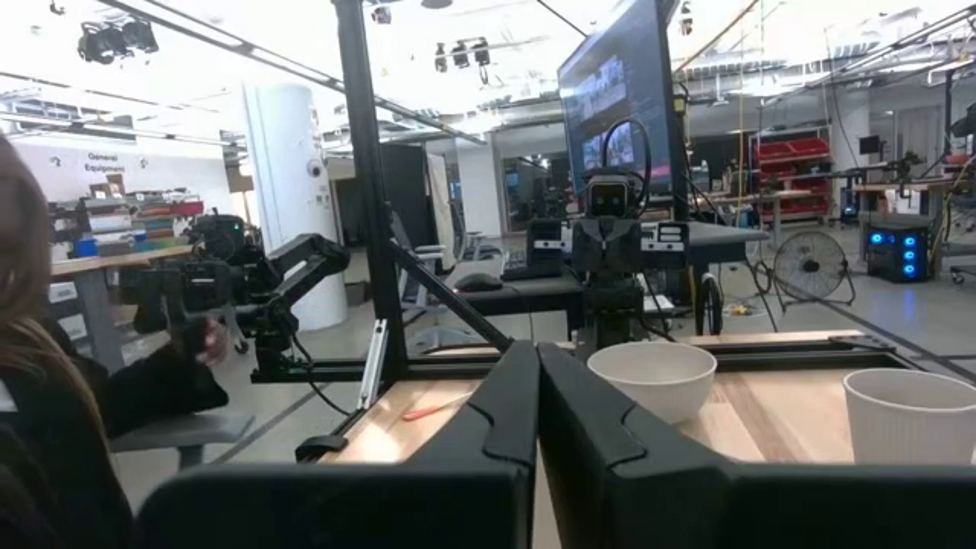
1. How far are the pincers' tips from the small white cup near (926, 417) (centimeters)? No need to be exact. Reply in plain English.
Around 38 centimeters to the small white cup near (926, 417).
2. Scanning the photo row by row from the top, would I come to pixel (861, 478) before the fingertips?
No.
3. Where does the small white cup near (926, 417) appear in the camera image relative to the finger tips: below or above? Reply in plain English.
The small white cup near (926, 417) appears below the finger tips in the camera image.
